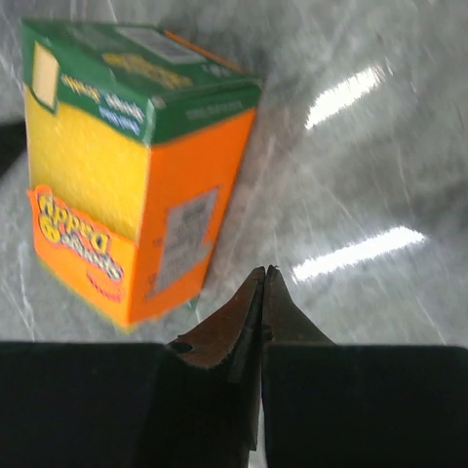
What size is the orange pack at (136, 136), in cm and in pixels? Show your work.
Real size: about 13.8 cm
Edge pixels: (125, 326), (143, 26)
Size in pixels = sqrt((143 - 125)^2 + (326 - 26)^2) = 301 px
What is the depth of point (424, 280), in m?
0.17
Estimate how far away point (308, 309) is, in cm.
21.2
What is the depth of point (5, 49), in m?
0.26
